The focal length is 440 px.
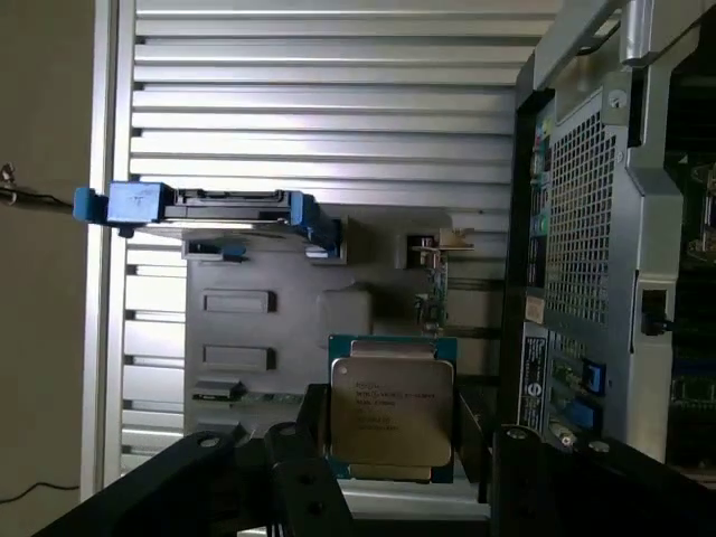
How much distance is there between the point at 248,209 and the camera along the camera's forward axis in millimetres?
211

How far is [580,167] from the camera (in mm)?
247

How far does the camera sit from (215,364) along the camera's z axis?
0.35 m

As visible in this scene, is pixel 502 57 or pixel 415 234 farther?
pixel 502 57

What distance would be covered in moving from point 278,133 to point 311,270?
117mm

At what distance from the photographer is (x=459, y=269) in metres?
0.36

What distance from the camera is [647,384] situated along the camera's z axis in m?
0.18

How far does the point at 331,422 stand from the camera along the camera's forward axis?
13.7 cm

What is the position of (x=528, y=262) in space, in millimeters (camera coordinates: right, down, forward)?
(129, -9, 332)

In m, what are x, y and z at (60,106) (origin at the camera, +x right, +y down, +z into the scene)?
(-0.830, -0.467, 1.220)

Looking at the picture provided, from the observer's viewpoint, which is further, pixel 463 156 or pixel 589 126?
pixel 463 156

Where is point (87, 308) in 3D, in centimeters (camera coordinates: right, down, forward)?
(-23.1, 3.0, 37.5)

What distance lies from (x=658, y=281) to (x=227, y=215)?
194mm

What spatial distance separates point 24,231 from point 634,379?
150.4cm

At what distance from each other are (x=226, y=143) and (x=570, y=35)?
0.26 metres

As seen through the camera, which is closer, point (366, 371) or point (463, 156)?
point (366, 371)

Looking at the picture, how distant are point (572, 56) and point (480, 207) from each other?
13.1cm

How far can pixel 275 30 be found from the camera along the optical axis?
363mm

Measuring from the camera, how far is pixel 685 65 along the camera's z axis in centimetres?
30.5

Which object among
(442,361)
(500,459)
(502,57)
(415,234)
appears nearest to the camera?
(500,459)

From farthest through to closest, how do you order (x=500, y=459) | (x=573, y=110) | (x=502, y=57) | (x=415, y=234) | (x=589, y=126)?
(x=502, y=57) > (x=415, y=234) > (x=573, y=110) > (x=589, y=126) > (x=500, y=459)

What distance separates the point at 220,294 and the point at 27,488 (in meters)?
1.35

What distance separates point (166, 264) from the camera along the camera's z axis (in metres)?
0.37
